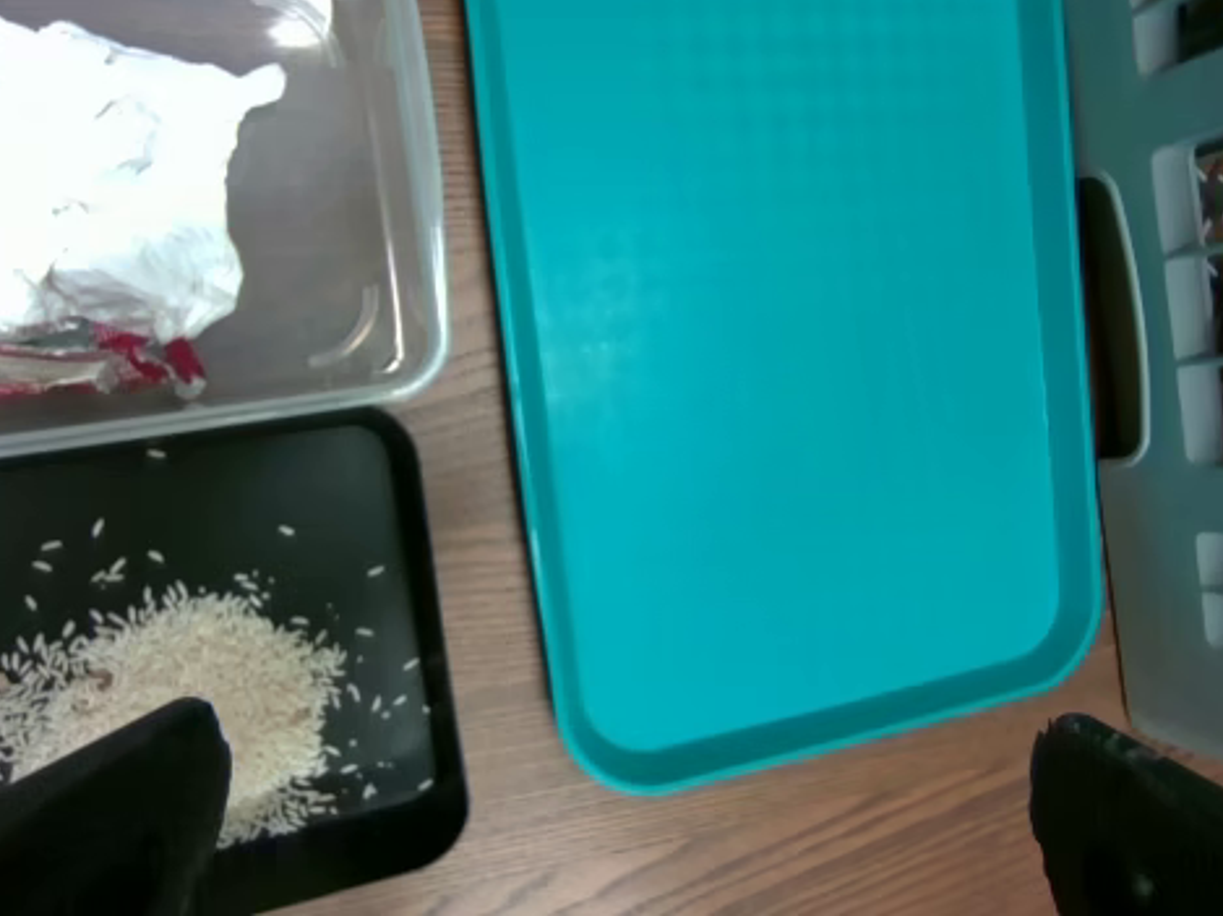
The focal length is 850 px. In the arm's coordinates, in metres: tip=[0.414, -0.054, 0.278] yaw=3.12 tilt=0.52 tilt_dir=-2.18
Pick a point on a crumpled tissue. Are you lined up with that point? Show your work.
Crumpled tissue: pixel (32, 170)
Going straight down, the gripper lands at: (433, 505)
Error right in the image: about -0.135 m
Error up in the image: about 0.119 m
Image right, in the arm's axes = (cos(yaw), sin(yaw)) = (cos(3.12), sin(3.12)) = (-1.000, 0.022)
Image up, in the arm's axes = (-sin(yaw), cos(yaw)) = (-0.022, -1.000)
Move = error right * image right + error up * image up = -0.135 * (-1.000, 0.022) + 0.119 * (-0.022, -1.000) = (0.132, -0.122) m
Goal = tip + move = (0.414, -0.054) + (0.132, -0.122) = (0.546, -0.176) m
Length of the move = sqrt(0.132^2 + (-0.122)^2) = 0.180 m
Lined up (within 0.02 m)? 0.180 >= 0.02, so no
